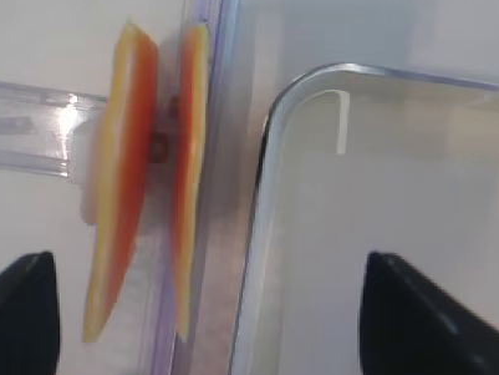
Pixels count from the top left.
1. Hey, is the hand aimed at the orange slice at (126, 122) to within about 1.8in? (yes/no)
yes
2. Determine the axial distance between the fingertips and the orange slice at (126, 122). Use inches.
1.7in
